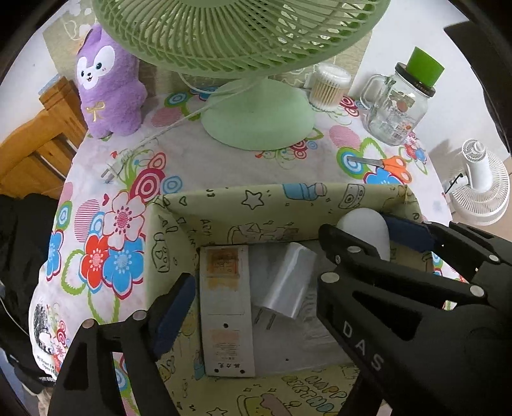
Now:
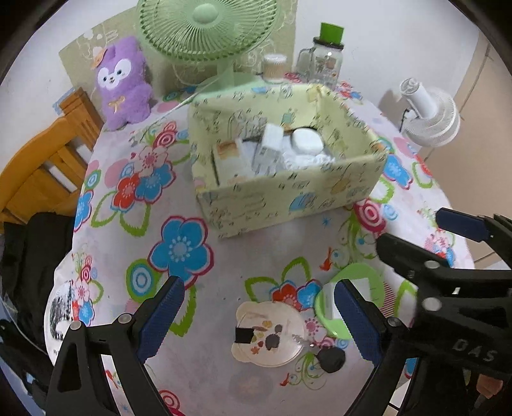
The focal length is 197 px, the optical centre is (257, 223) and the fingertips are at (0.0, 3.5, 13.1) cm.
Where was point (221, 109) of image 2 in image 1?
[213, 219]
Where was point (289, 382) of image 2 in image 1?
out of view
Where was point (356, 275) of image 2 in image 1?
out of view
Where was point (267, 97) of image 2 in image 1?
[313, 205]
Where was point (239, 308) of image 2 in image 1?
out of view
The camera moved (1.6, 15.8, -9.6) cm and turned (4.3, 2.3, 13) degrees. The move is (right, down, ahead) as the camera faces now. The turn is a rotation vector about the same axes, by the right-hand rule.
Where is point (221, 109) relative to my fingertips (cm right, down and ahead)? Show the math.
In image 1: (213, 219)
Lens distortion: too large to triangulate
Estimated depth ≈ 21.9 cm
Right of the camera ≈ -4.6 cm
Down from the camera ≈ -14.6 cm
From the fingertips = (right, down, depth) − fingertips = (-4.6, -14.6, 21.9) − (0.0, 3.5, 13.1) = (-4.6, -18.1, 8.8) cm
Would the fingertips close on that exact spot? no
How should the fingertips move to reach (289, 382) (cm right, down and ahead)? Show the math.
In image 1: out of view, so can't triangulate
Estimated depth ≈ 16.0 cm
Right of the camera ≈ 3.4 cm
Down from the camera ≈ 17.3 cm
From the fingertips = (right, down, depth) − fingertips = (3.4, 17.3, 16.0) − (0.0, 3.5, 13.1) = (3.4, 13.8, 2.9) cm
Would the fingertips close on that exact spot? no
